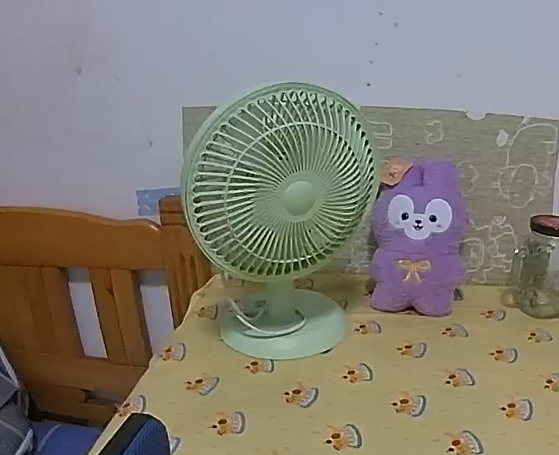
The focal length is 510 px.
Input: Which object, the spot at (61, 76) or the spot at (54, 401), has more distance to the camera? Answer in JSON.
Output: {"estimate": "spot at (54, 401)"}
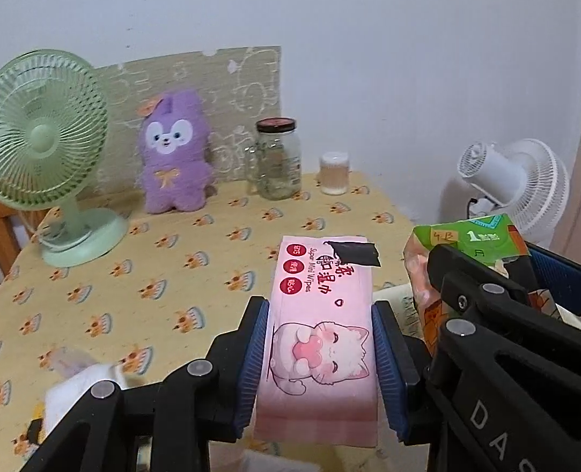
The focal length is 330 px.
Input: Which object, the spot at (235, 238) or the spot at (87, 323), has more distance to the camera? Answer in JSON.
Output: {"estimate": "spot at (235, 238)"}
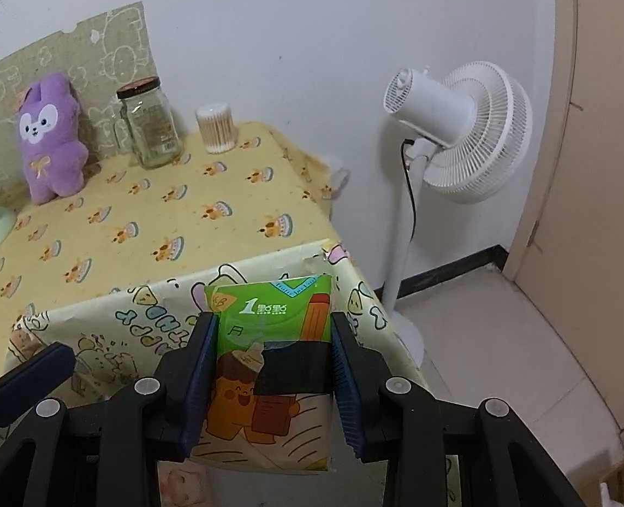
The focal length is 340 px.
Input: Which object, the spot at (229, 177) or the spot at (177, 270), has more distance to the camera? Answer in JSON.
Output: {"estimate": "spot at (229, 177)"}
